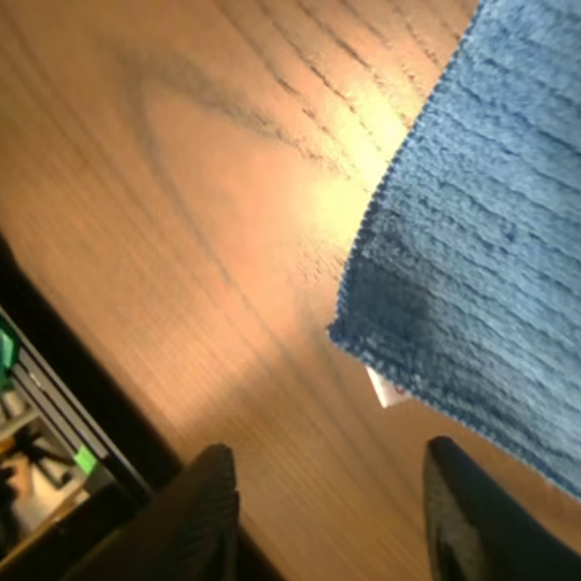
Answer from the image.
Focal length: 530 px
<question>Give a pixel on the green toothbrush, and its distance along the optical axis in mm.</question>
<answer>This image doesn't seem to have a green toothbrush in it.</answer>
